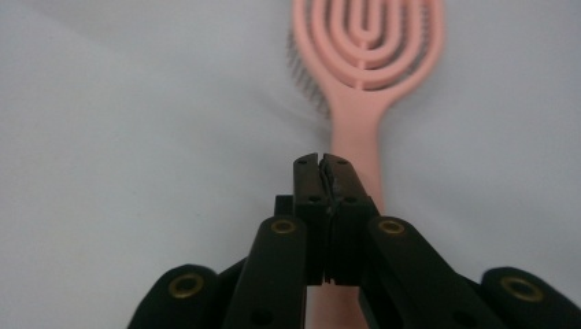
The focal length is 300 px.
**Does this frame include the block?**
no

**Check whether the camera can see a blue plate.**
no

**Compute the depth of the spot at pixel (366, 141) in camera coordinates. Give it in centimeters.**
about 11.6 centimeters

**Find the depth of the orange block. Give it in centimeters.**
not in the image

